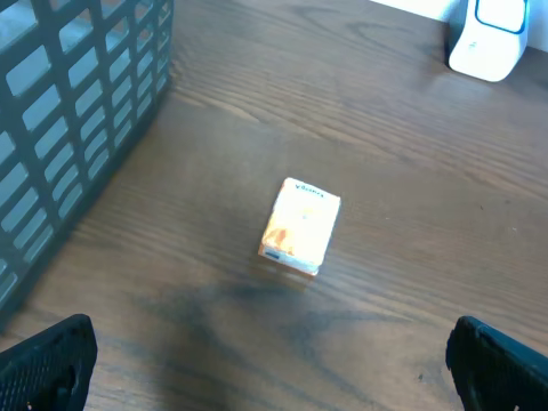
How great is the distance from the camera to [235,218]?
0.328 m

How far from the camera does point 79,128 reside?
0.226 metres

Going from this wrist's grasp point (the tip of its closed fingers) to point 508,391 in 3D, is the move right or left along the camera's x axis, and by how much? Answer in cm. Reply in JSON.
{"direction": "right", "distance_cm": 5.0}

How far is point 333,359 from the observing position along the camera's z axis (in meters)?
0.282

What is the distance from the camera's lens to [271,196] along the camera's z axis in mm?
348

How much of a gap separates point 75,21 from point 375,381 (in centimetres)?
30.2

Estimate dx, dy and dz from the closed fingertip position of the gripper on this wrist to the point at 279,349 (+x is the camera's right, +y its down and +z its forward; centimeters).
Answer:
(0.6, 7.4, 18.2)

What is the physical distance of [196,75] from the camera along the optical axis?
415 millimetres

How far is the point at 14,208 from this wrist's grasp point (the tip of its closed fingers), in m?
0.175

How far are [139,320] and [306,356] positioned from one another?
12.7 centimetres

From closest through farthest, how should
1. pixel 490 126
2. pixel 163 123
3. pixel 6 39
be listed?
pixel 6 39 < pixel 163 123 < pixel 490 126

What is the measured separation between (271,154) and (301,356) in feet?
0.634

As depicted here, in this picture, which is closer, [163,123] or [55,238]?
[55,238]

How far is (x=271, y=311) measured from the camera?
0.958 ft

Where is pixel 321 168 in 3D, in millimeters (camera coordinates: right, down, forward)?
(48, -38, 379)

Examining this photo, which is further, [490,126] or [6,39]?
[490,126]

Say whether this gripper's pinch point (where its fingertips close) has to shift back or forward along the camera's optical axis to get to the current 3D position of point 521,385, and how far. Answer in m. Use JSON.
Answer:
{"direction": "back", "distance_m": 0.024}

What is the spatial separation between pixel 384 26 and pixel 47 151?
0.507 metres

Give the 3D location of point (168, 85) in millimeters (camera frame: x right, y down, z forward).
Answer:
(-114, -130, 399)

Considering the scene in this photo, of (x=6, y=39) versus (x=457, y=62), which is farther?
(x=457, y=62)

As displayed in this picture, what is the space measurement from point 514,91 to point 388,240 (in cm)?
34.9

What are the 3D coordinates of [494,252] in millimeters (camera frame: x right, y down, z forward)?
(218, 47, 366)

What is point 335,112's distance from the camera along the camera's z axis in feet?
1.403

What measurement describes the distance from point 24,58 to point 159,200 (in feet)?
0.572

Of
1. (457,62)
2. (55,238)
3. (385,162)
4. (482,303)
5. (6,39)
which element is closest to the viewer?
(6,39)

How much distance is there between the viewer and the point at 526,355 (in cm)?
7.3

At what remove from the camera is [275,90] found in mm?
427
